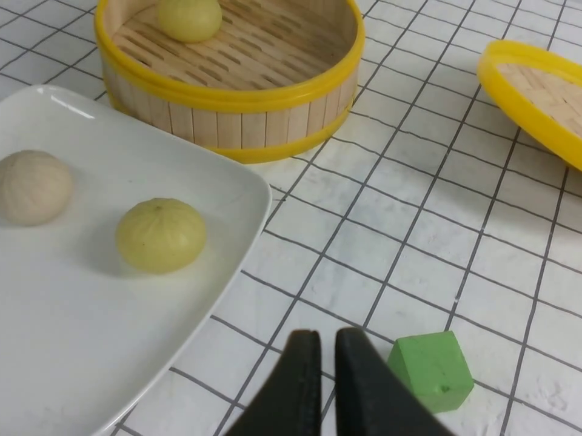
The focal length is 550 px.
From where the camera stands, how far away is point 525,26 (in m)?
0.642

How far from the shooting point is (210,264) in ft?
1.219

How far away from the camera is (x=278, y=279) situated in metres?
0.378

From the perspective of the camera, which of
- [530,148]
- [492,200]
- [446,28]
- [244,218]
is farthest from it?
[446,28]

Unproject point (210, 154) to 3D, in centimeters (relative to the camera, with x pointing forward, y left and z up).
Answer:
(41.9, 6.1, 4.9)

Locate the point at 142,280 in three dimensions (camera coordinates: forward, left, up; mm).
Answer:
(360, 96, -41)

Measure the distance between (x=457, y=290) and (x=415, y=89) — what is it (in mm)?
233

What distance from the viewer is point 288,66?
484 millimetres

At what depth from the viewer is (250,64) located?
481mm

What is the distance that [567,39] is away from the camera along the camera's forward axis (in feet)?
2.087

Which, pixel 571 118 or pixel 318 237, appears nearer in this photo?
pixel 318 237

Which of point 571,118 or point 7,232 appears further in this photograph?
point 571,118

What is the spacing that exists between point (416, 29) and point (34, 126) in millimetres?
405

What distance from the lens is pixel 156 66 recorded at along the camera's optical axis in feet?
1.507

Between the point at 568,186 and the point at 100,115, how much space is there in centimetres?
38.7

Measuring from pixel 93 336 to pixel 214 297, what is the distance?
0.075 metres

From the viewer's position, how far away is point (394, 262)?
1.293 ft
